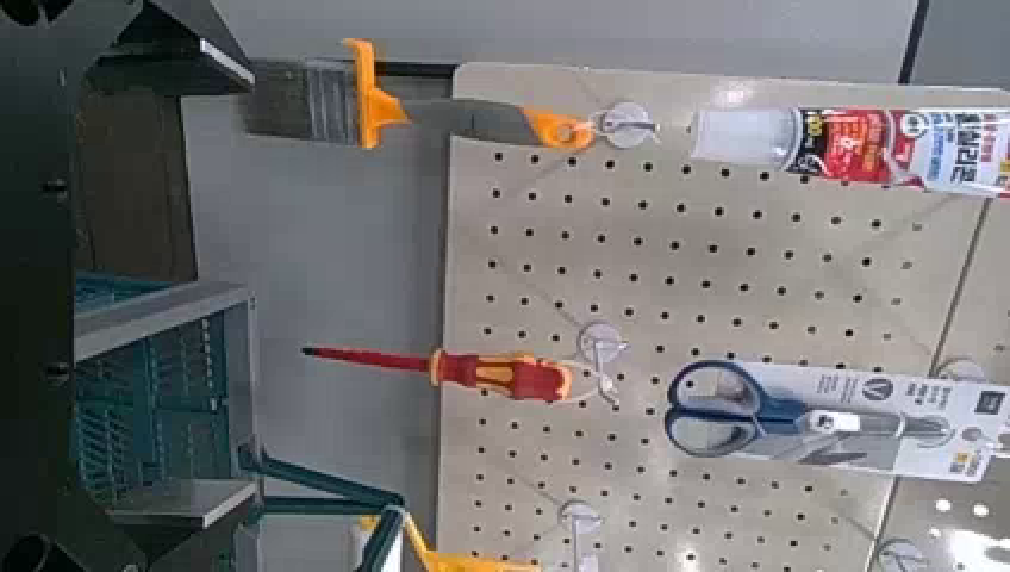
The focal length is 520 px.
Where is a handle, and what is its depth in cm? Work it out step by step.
Pixel: (482, 120)
Opposite edges: (402, 108), (591, 135)
Size in the image = sqrt((591 - 402)^2 + (135 - 108)^2) = 191 px
Actual size ≈ 12.8 cm
Distance = focal length * actual size / size in the image = 520 * 12.8 / 191 = 34.8 cm
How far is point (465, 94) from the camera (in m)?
0.395
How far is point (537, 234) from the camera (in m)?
0.415
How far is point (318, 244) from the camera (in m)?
0.474
